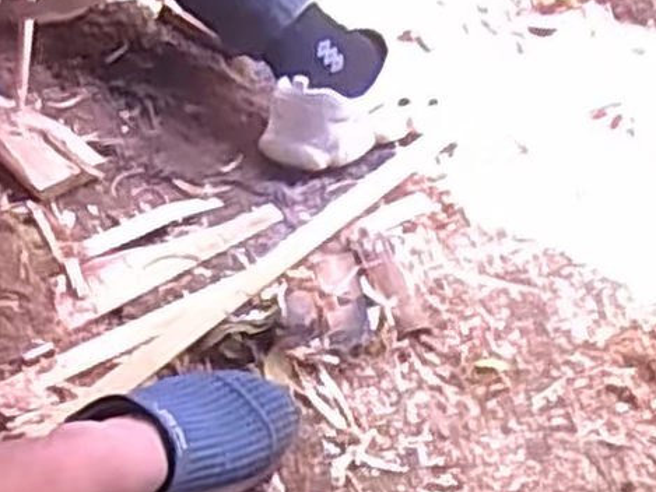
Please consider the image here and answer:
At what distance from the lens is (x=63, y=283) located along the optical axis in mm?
919

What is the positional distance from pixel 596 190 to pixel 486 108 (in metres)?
0.16

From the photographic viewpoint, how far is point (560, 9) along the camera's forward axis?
1.88 meters

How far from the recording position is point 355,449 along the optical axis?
0.88m

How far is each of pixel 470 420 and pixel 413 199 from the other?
257 mm

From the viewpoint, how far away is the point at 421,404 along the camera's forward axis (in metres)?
0.93

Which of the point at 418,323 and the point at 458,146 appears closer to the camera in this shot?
the point at 418,323

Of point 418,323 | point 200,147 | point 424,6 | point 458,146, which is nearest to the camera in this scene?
point 418,323

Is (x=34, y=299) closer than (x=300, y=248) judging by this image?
Yes

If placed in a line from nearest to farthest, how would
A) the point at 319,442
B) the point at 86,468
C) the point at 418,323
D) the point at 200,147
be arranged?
the point at 86,468 → the point at 319,442 → the point at 418,323 → the point at 200,147

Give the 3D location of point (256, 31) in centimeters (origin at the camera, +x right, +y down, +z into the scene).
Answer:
(-7.4, -21.7, 109.2)

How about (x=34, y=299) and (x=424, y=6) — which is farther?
(x=424, y=6)

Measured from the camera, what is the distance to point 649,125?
152.5 centimetres

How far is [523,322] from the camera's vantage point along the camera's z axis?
1023mm

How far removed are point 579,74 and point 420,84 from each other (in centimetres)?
46.8

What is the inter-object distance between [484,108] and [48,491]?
0.89m

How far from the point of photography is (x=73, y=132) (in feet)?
3.45

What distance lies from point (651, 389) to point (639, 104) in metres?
0.68

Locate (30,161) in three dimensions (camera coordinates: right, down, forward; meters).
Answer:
(-0.283, -0.082, 0.984)

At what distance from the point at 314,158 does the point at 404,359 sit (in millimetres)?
241

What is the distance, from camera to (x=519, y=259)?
109.0 cm

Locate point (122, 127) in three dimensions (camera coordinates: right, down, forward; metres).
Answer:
(-0.213, -0.123, 1.084)

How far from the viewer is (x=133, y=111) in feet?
3.62
